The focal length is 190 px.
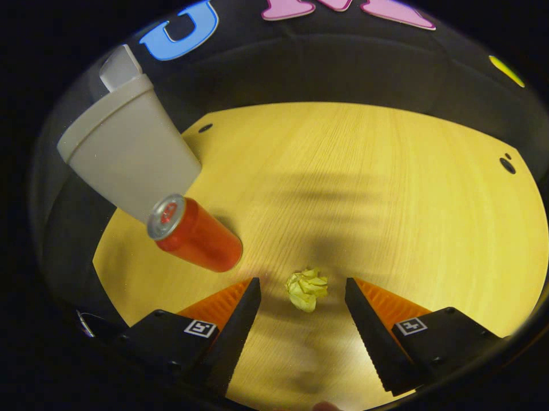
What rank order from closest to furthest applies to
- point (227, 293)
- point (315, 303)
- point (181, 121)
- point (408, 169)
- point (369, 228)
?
1. point (227, 293)
2. point (315, 303)
3. point (369, 228)
4. point (408, 169)
5. point (181, 121)

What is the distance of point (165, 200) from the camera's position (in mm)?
155

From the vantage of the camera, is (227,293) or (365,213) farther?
(365,213)

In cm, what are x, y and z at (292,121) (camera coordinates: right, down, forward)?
(3.6, -21.5, 37.2)

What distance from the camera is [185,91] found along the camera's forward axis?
451 millimetres

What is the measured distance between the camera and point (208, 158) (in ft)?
1.250

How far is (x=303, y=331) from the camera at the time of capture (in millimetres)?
144

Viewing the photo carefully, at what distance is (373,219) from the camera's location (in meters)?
0.194

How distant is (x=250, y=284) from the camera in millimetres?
143

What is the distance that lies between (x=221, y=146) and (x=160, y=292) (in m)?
0.361

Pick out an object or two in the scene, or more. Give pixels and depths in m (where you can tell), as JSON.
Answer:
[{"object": "crumpled yellow paper ball", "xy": [307, 290], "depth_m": 0.158}, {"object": "red pop can", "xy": [194, 232], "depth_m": 0.147}, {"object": "desktop", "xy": [382, 200], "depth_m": 0.204}, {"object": "bin", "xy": [126, 153]}]

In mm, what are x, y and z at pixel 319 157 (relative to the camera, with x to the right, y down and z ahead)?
(71, -90, 280)

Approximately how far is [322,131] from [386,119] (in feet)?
0.511

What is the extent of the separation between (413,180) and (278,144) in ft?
0.812

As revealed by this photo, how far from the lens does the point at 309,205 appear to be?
233 millimetres

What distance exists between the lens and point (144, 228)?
317mm

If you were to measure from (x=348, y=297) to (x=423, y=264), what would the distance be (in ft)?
0.341
